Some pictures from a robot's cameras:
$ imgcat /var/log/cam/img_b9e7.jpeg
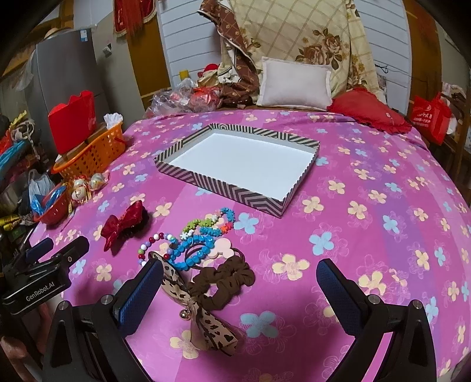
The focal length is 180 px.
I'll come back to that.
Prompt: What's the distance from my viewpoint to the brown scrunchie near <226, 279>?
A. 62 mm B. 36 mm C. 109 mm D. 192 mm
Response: D

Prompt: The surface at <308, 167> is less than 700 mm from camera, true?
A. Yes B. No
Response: A

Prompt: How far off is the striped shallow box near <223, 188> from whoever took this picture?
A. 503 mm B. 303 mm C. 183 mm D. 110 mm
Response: B

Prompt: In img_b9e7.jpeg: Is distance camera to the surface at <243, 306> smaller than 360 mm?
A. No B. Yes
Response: B

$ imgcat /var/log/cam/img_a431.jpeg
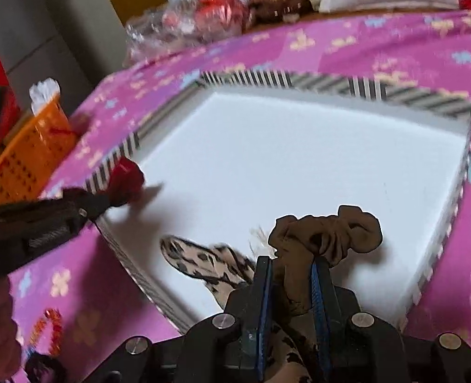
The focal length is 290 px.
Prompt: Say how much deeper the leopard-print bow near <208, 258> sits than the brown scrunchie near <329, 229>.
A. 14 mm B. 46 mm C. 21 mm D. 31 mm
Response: D

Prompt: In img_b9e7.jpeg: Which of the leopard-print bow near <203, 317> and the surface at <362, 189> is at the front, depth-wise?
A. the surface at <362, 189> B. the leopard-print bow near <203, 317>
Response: B

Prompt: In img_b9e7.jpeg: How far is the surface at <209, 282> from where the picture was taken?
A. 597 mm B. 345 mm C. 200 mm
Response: C

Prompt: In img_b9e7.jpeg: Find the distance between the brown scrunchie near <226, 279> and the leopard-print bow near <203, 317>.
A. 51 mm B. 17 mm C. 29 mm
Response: A

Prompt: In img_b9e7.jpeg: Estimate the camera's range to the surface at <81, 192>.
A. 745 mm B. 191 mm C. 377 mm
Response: C

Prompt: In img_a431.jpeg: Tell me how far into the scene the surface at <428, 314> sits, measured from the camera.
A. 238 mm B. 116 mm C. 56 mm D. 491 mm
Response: B

